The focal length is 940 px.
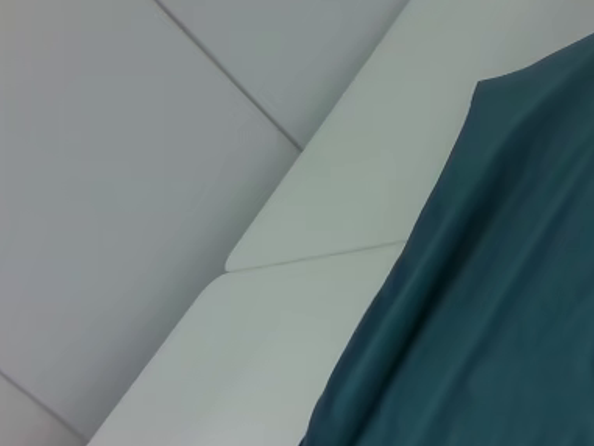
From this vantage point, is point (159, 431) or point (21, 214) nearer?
point (159, 431)

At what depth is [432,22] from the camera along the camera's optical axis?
102.2 centimetres

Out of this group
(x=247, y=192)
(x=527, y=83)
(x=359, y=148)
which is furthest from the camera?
(x=247, y=192)

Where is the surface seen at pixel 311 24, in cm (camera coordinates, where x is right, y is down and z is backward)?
(1.6, -22.7, -107.6)

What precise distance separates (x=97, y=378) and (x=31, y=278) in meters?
0.122

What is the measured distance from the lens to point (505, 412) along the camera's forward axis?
48.0cm

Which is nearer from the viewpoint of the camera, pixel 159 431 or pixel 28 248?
pixel 159 431

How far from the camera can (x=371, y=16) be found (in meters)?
1.119

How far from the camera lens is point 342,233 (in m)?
0.801

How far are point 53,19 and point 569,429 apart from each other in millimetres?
680

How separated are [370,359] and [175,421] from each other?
254mm

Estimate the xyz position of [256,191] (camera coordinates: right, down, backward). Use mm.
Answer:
(-45, -35, -1040)

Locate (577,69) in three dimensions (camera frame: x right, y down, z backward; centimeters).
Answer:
(19.7, -10.8, -66.8)

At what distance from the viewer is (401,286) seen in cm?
61.7

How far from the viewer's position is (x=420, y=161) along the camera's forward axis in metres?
0.789

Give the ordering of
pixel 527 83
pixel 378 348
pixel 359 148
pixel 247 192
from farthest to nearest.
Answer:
pixel 247 192 > pixel 359 148 > pixel 527 83 > pixel 378 348

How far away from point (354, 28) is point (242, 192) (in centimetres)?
24.5

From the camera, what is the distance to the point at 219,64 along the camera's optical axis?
3.341ft

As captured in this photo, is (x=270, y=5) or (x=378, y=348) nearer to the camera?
(x=378, y=348)

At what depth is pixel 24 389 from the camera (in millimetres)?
923

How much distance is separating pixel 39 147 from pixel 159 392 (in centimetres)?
27.2

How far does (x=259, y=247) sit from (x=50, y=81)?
0.263 m

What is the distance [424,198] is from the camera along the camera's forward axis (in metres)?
0.730
